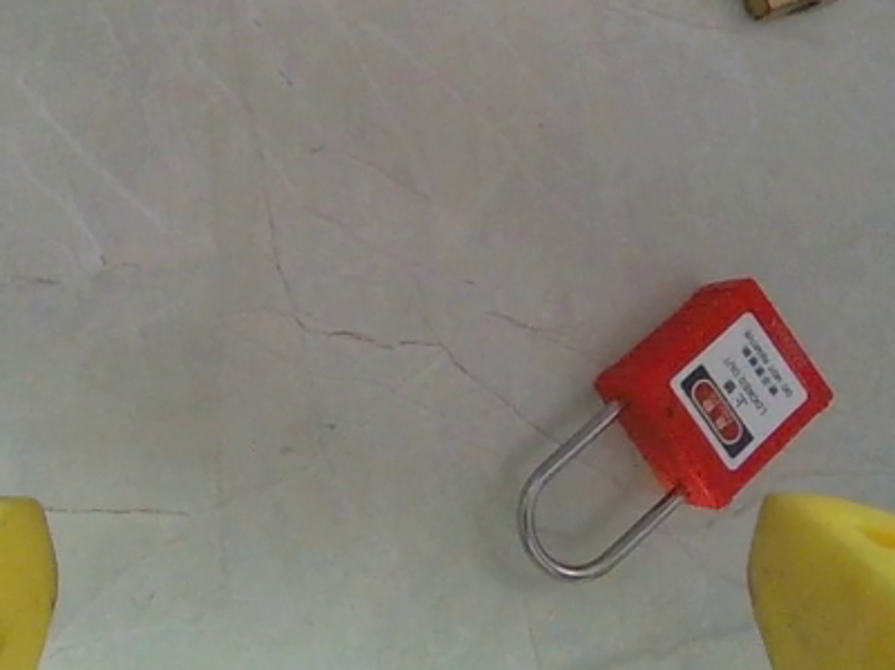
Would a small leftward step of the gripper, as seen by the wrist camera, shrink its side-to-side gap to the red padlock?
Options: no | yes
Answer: no
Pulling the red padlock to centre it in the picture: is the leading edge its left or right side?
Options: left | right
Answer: left
